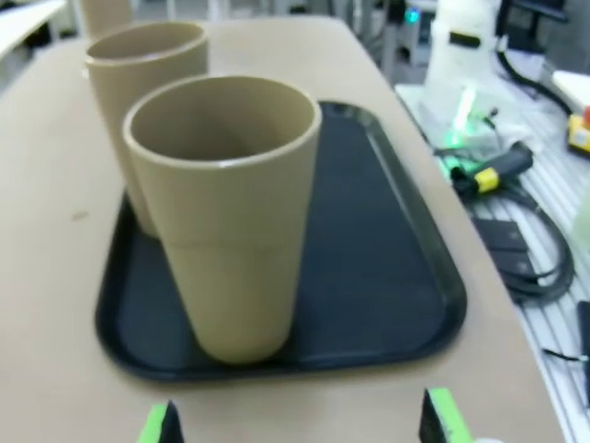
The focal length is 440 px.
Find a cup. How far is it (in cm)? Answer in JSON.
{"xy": [224, 146], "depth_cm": 23.4}
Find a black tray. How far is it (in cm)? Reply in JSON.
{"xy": [381, 298], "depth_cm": 30.5}
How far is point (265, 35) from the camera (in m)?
0.71
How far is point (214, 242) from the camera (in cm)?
18.4
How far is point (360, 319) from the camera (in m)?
0.29
